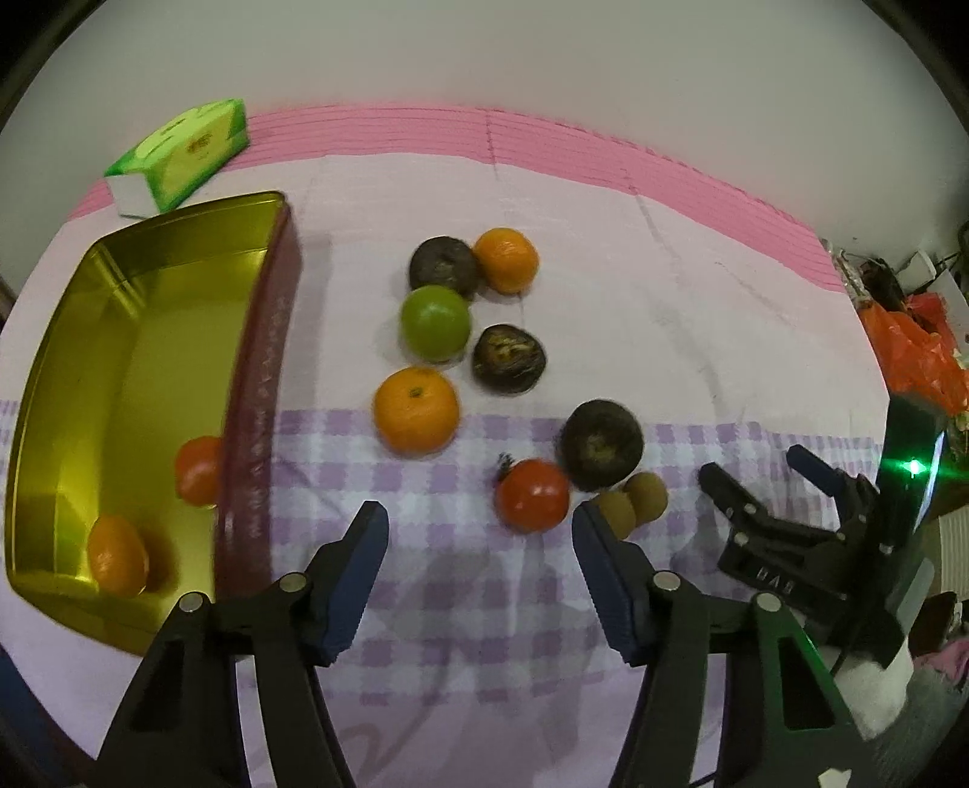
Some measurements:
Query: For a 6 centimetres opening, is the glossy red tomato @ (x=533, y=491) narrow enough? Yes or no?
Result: Yes.
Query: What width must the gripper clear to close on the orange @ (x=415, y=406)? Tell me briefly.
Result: The breadth of the orange @ (x=415, y=406) is about 3.7 centimetres.
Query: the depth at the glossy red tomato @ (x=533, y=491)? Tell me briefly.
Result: Looking through the camera, the glossy red tomato @ (x=533, y=491) is about 14.7 centimetres away.
